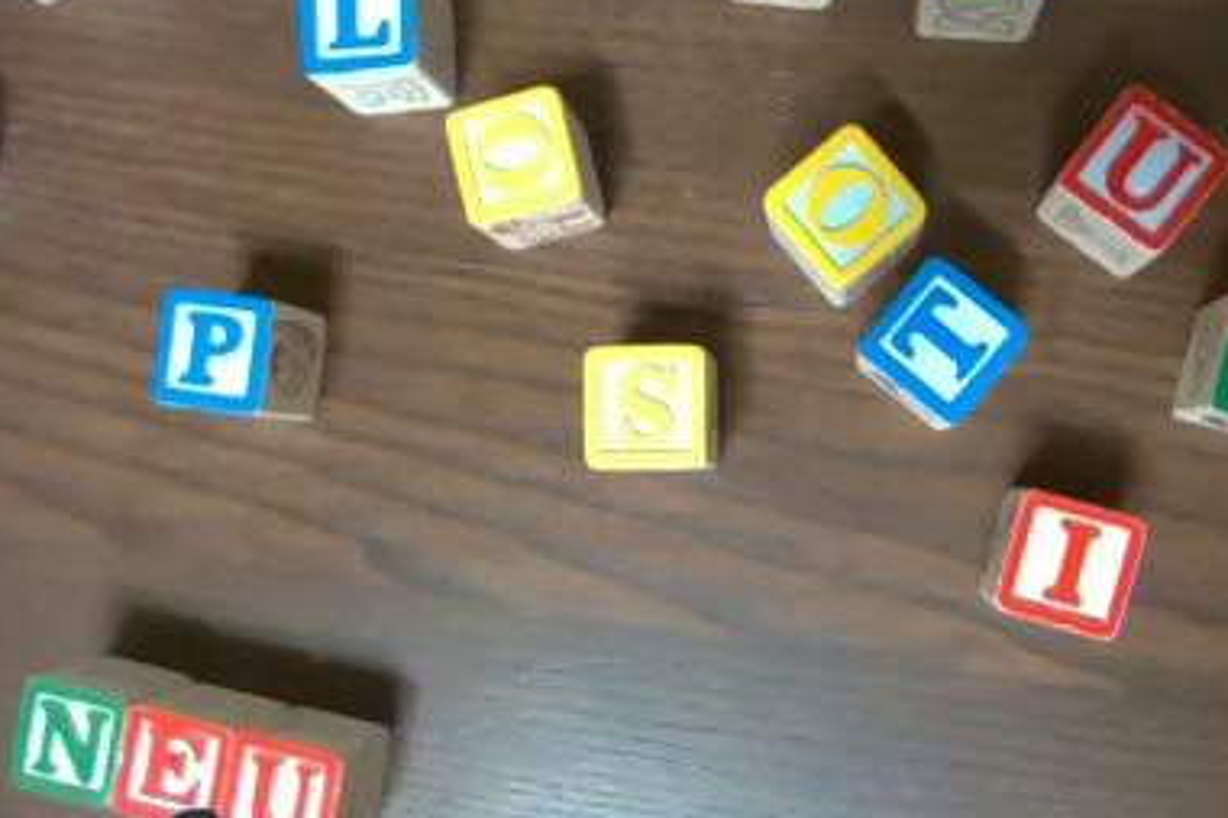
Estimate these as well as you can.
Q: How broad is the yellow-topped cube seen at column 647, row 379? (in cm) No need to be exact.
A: 3 cm
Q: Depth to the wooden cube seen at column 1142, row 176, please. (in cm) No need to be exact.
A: 24 cm
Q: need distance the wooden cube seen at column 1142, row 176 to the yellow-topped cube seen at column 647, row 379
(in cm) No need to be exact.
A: 13 cm
